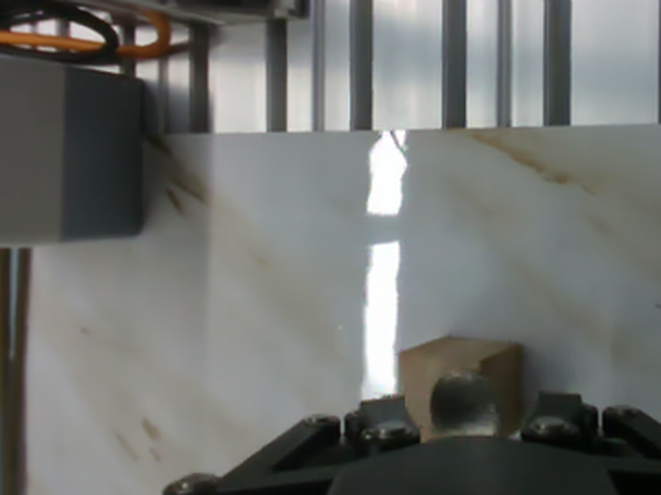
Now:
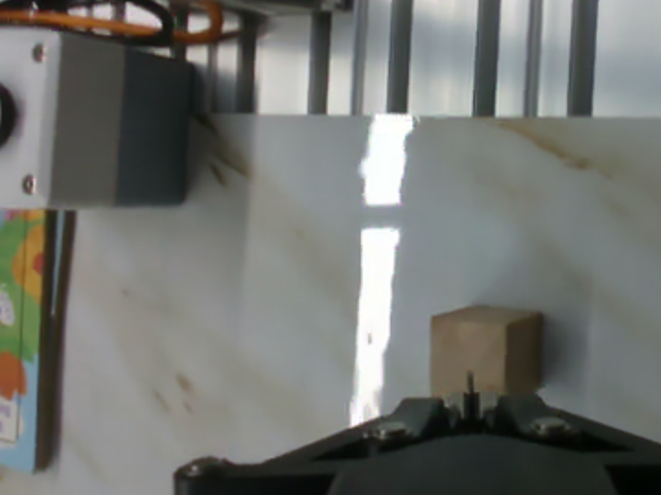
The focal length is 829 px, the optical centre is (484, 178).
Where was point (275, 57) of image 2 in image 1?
[229, 71]
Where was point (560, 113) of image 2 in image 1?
[536, 122]
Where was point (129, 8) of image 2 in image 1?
[72, 22]
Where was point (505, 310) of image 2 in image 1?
[482, 342]
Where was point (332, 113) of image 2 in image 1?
[292, 129]
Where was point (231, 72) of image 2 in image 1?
[183, 89]
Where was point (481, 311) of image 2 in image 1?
[455, 344]
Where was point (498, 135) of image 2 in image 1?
[470, 148]
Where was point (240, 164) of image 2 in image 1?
[198, 189]
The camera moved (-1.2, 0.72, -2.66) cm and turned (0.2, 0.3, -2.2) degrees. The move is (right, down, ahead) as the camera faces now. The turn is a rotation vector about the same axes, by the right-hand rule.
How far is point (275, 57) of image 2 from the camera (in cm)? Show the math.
In image 1: (229, 71)
Lens distortion: small
Corrected for the turn = (229, 71) rotated by (-0.2, -0.3, 2.2) degrees = (229, 64)
Shift in x = 229 - 275 = -46 px
Pixels from centre = 229 - 484 = -255 px
Depth = (focal length × move right - pixels from centre × move ahead) / shift = (829 × (-1.2) - (-255) × (-2.66)) / (-46) = (-994.8 - 678.3) / (-46) = -1673.1 / (-46) = 36.4 cm
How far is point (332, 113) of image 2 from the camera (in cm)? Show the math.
In image 1: (292, 129)
Lens distortion: small
Corrected for the turn = (292, 129) rotated by (-0.2, -0.3, 2.2) degrees = (289, 124)
Shift in x = 289 - 332 = -43 px
Pixels from centre = 289 - 484 = -195 px
Depth = (focal length × move right - pixels from centre × move ahead) / shift = (829 × (-1.2) - (-195) × (-2.66)) / (-43) = (-994.8 - 518.7) / (-43) = -1513.5 / (-43) = 35.2 cm
